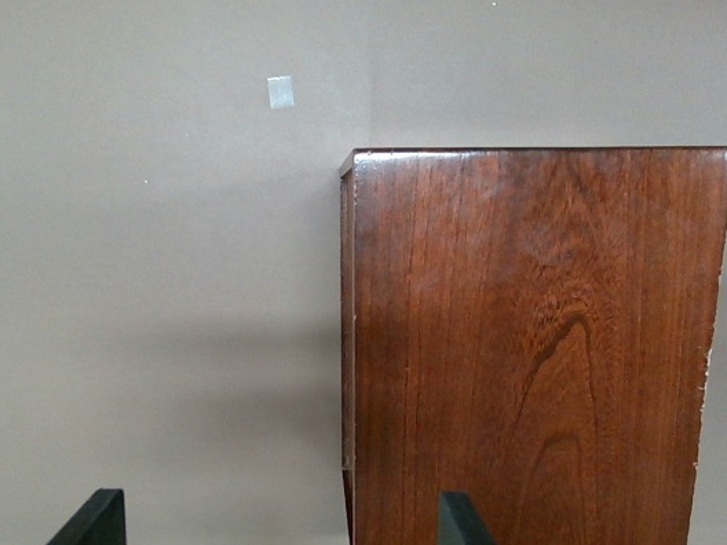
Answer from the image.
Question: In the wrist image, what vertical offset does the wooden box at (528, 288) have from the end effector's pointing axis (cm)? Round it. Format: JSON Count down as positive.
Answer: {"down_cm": -5}

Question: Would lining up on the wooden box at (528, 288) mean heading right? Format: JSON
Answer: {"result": true}

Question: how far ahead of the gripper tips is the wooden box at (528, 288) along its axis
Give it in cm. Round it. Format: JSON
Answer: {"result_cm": 21}

